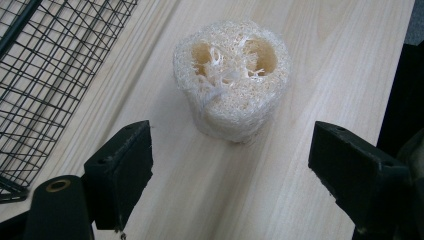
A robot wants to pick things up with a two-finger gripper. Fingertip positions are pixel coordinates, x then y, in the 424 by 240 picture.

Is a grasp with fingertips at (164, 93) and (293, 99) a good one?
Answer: Yes

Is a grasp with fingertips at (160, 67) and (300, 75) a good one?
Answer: Yes

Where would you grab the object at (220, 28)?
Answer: [[160, 73], [298, 91]]

